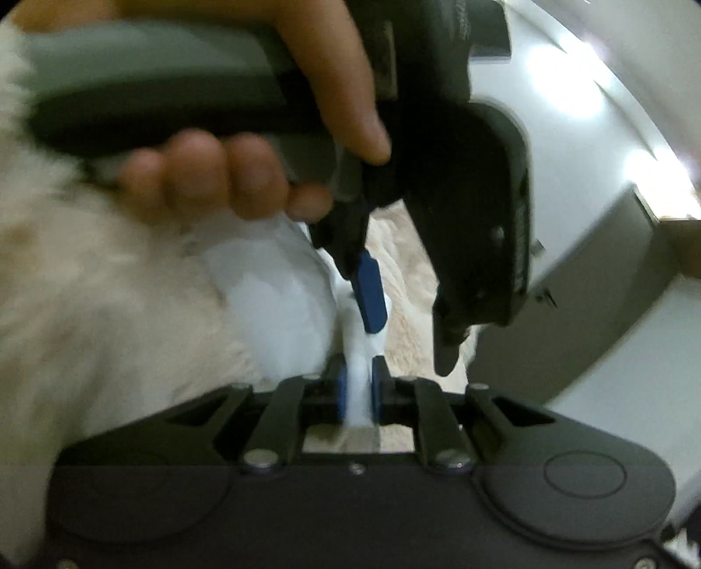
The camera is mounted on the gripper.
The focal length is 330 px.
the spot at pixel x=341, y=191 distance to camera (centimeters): 13
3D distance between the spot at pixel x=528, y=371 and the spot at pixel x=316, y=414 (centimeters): 240
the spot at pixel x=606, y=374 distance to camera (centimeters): 175
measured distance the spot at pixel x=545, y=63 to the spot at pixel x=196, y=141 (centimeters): 270
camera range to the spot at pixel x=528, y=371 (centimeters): 208
